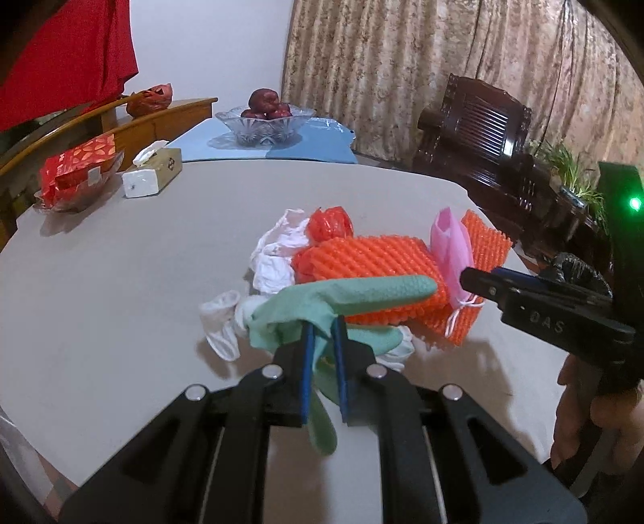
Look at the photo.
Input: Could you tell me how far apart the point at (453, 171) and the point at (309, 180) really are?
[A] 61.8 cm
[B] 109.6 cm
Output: [B] 109.6 cm
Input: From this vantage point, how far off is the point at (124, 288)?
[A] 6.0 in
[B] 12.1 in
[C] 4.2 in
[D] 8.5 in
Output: [D] 8.5 in
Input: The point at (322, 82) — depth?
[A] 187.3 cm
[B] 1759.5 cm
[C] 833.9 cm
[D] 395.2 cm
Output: [A] 187.3 cm
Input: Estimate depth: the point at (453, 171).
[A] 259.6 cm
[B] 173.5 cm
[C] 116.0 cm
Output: [C] 116.0 cm
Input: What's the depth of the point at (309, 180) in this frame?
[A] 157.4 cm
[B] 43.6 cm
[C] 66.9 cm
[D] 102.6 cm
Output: [B] 43.6 cm
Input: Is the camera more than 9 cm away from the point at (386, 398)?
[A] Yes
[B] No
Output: [B] No
